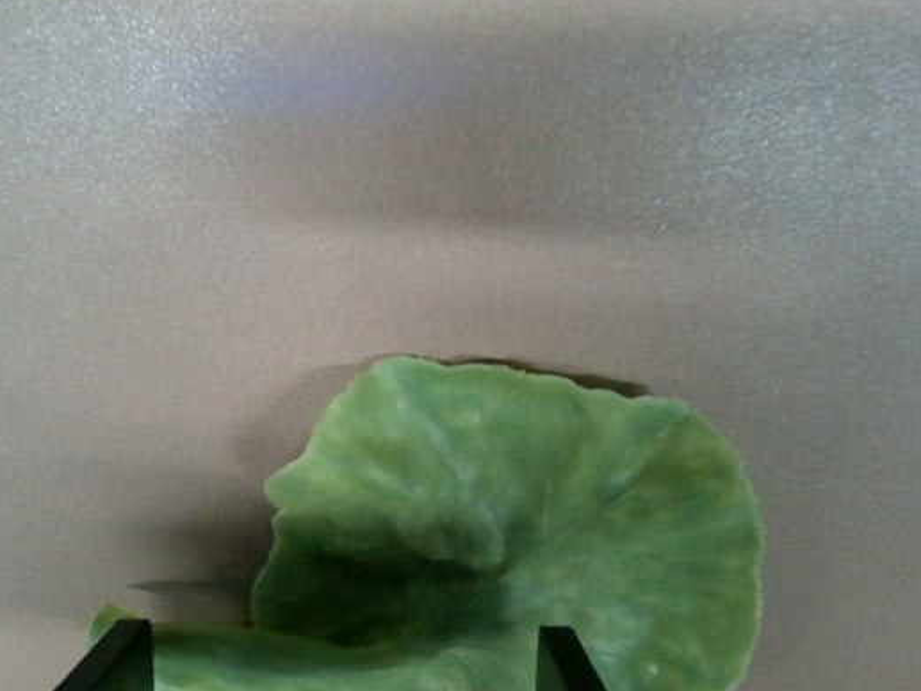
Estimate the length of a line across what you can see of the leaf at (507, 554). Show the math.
Physical span: about 10.8 cm
Opposite edges: (271, 554), (759, 554)
Apparent span = 759 - 271 = 488 px
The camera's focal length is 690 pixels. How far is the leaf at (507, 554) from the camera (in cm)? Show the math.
Distance = focal length * physical span / apparent span = 690 * 10.8 / 488 = 15.3 cm
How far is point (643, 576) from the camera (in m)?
0.155
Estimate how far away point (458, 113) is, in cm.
12.6
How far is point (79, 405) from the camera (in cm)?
15.0
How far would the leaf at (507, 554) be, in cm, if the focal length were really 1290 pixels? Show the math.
Distance = focal length * physical span / apparent span = 1290 * 10.8 / 488 = 28.5 cm
